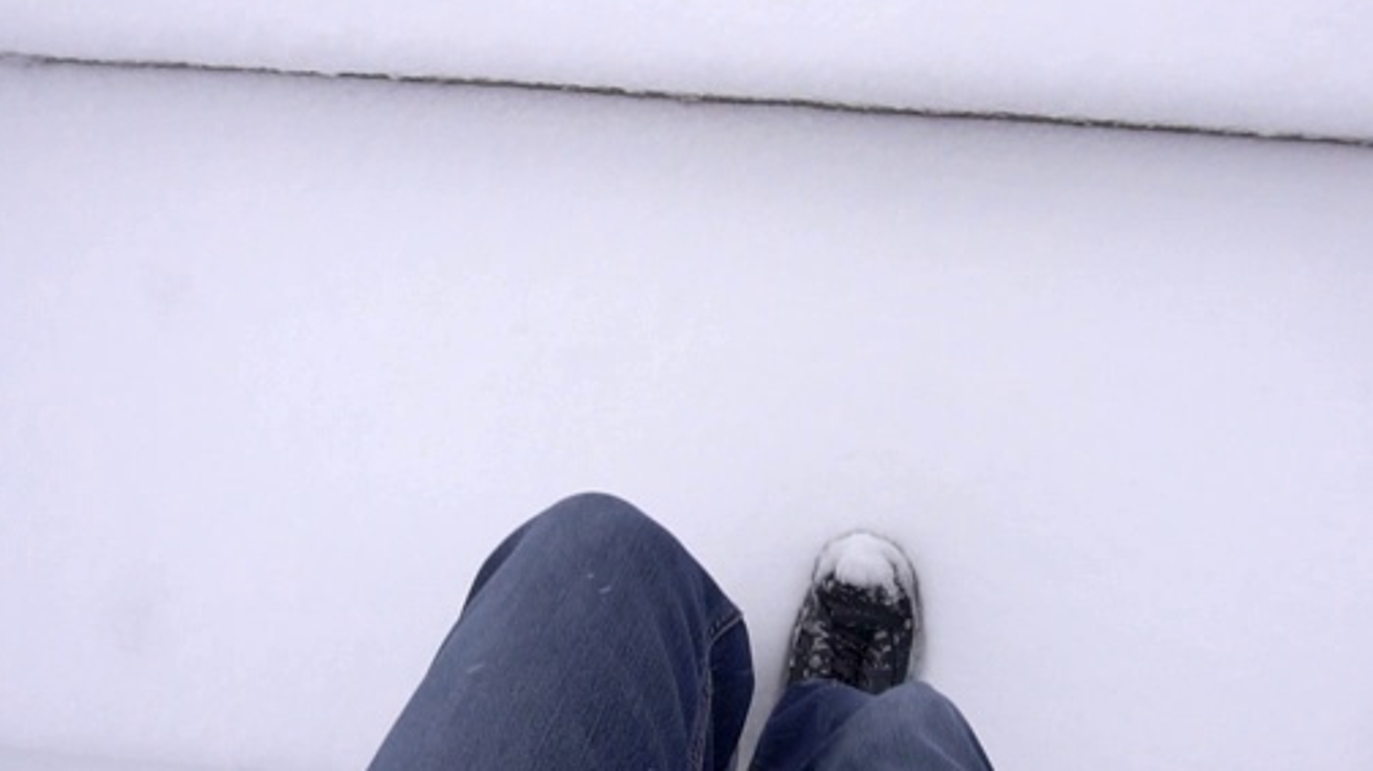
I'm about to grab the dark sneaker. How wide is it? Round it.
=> 9 cm.
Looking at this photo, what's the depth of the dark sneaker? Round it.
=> 90 cm.
